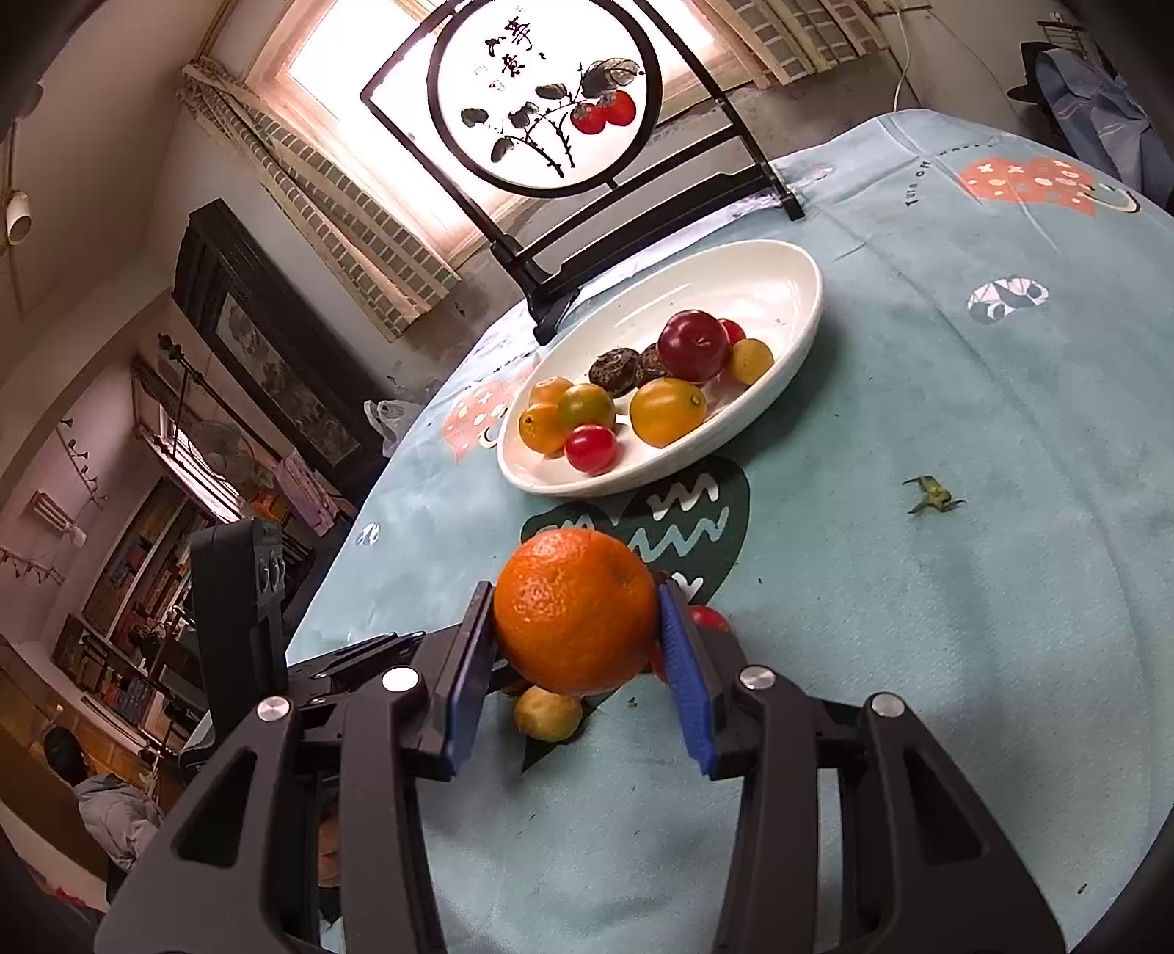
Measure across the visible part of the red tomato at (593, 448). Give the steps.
True size ≈ 3.2 cm
Edge pixels: (566, 438), (617, 458)
Size in the image = √((617 − 566)² + (458 − 438)²) = 55 px
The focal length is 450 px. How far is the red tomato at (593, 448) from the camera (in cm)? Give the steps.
Depth = focal length × true size / size in the image = 450 × 3.2 / 55 = 26.2 cm
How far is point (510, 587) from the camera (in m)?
0.107
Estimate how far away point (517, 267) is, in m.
0.554
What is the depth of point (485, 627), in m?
0.101
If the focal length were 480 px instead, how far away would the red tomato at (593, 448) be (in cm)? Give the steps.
Depth = focal length × true size / size in the image = 480 × 3.2 / 55 = 27.9 cm
